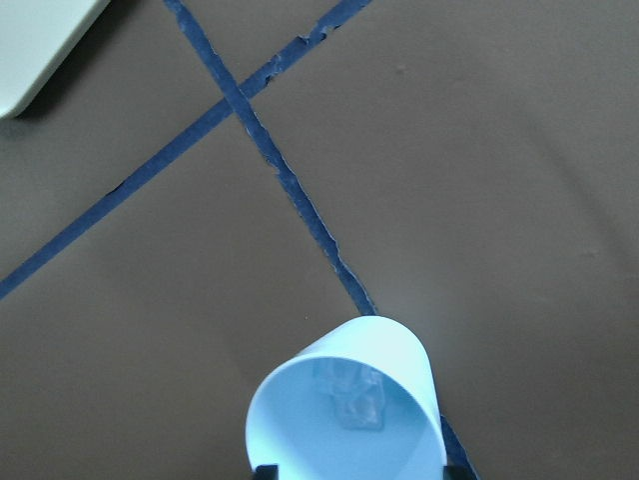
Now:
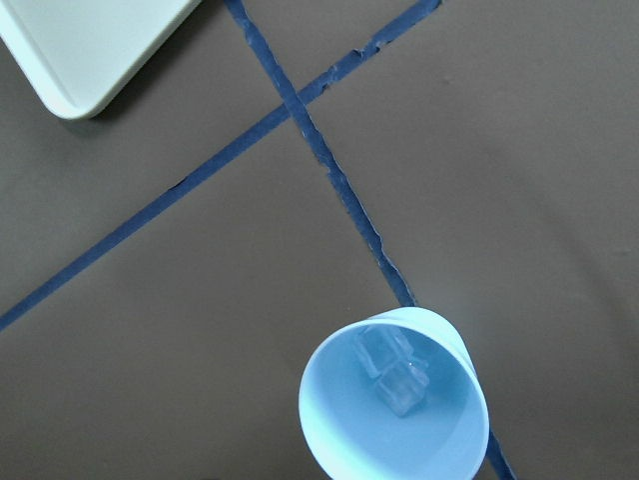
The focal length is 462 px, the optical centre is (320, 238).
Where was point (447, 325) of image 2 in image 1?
[407, 338]
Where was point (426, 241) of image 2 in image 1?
[384, 245]
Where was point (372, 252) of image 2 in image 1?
[328, 258]
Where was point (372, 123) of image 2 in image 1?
[322, 118]
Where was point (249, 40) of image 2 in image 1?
[182, 26]
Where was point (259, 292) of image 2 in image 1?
[211, 303]
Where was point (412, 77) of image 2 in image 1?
[363, 67]
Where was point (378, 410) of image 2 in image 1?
[339, 426]
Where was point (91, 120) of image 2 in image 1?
[14, 120]
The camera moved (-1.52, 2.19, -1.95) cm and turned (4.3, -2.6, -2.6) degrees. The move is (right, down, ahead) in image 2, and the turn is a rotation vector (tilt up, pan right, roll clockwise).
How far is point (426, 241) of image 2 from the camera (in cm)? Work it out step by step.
Same point in image 1: (384, 245)
Lens distortion: small
Without the rotation = (384, 245) rotated by (-4.3, 2.6, 2.6) degrees = (405, 283)
Parallax in y = 283 − 241 = 42 px
Pixels from centre = 283 − 238 = 45 px
Depth = (focal length × move down − pixels from centre × move ahead) / parallax = (462 × 2.19 − 45 × (-1.95)) / 42 = (1011.78 − (-87.75)) / 42 = 1099.53 / 42 = 26.2 cm
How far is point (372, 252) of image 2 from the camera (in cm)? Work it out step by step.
Same point in image 1: (328, 258)
Lens distortion: small
Without the rotation = (328, 258) rotated by (-4.3, 2.6, 2.6) degrees = (347, 294)
Parallax in y = 294 − 252 = 42 px
Pixels from centre = 294 − 238 = 56 px
Depth = (focal length × move down − pixels from centre × move ahead) / parallax = (462 × 2.19 − 56 × (-1.95)) / 42 = (1011.78 − (-109.2)) / 42 = 1120.98 / 42 = 26.7 cm
